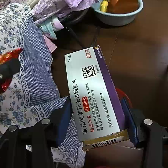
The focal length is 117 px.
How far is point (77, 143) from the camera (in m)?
0.329
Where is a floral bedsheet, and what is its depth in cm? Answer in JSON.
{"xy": [7, 42], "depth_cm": 28.0}
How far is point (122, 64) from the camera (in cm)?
68.1
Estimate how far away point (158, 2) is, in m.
0.907
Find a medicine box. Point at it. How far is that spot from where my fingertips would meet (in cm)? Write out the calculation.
Where the fingertips would meet: at (98, 102), depth ≈ 12.9 cm
Medicine box: at (95, 98), depth ≈ 10.3 cm
Forward = object depth - fingertip depth = 10.3 - 12.9 = -2.6 cm
Right of the fingertips ≈ -0.3 cm
Down from the fingertips ≈ -1.1 cm
Straight-line distance = √(forward² + right² + down²) = √((-2.6)² + (-0.3)² + (-1.1)²) = 2.8 cm
